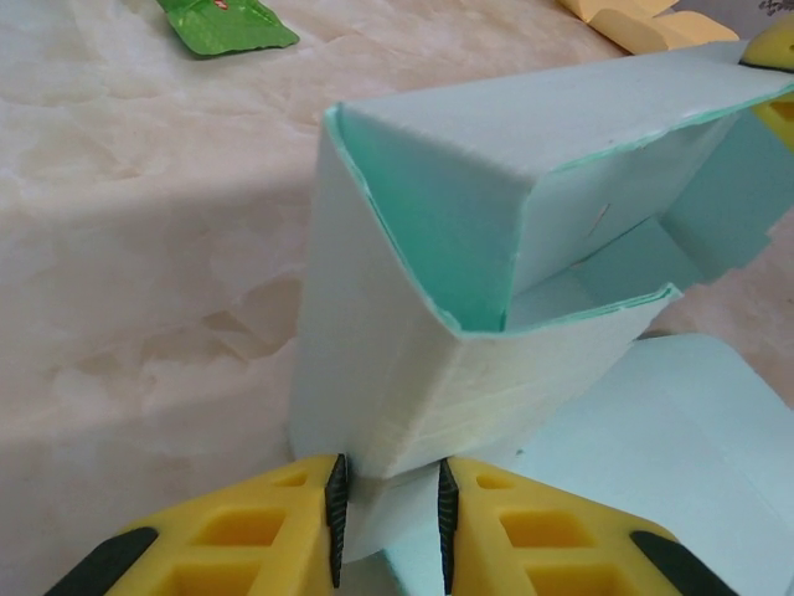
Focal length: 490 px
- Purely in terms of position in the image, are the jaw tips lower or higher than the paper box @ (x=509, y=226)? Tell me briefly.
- The jaw tips are lower in the image.
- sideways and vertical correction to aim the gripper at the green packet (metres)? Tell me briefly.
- Jog 0.084 m to the left and 0.088 m up.
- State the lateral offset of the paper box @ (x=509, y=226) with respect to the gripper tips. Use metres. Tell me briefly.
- Probably 0.014 m to the right.
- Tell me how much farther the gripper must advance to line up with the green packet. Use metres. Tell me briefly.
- Roughly 0.190 m.
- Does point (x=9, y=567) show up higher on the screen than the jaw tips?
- No.
